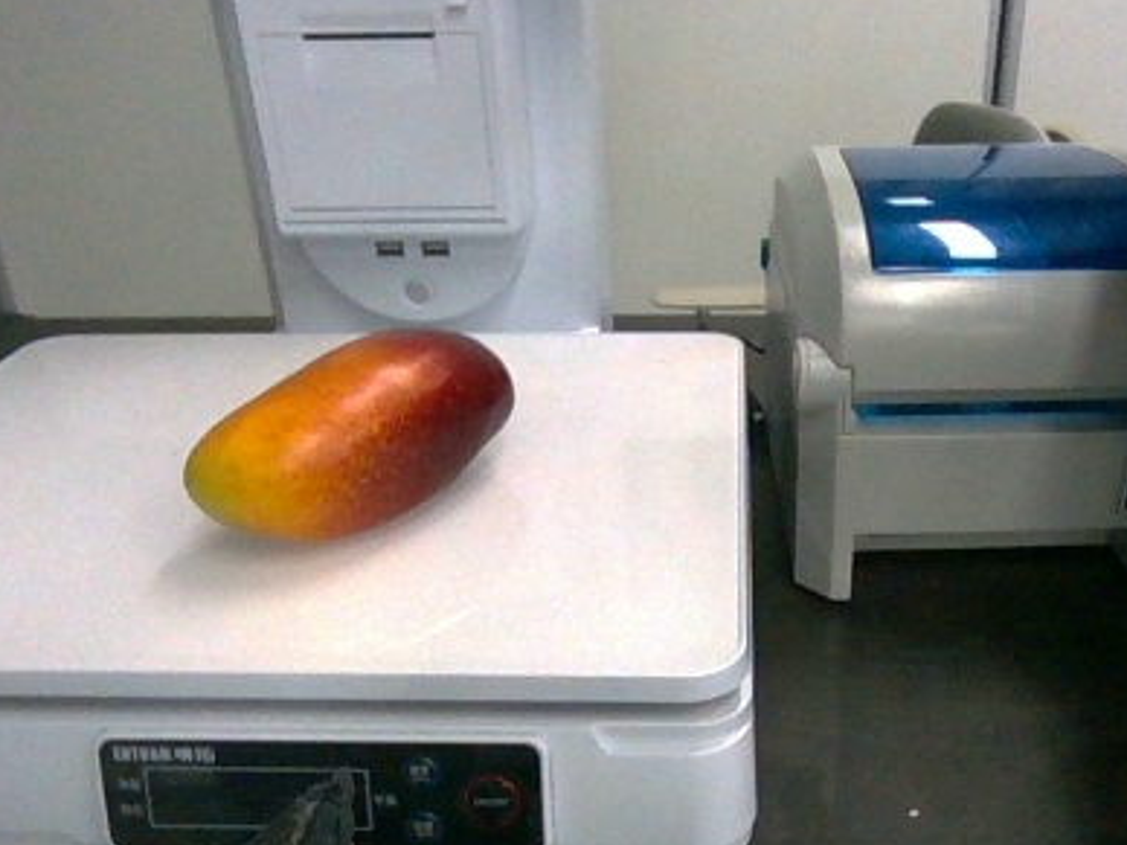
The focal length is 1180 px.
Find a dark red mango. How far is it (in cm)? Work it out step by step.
Position in the image: (355, 431)
Edges: (221, 524), (492, 354)
Span in pixels = sqrt((492 - 221)^2 + (524 - 354)^2) = 320 px
Physical span: about 11.1 cm
Depth = focal length * physical span / span in pixels = 1180 * 11.1 / 320 = 40.9 cm
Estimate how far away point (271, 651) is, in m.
0.345
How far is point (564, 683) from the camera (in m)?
0.336
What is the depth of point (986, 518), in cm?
50.6
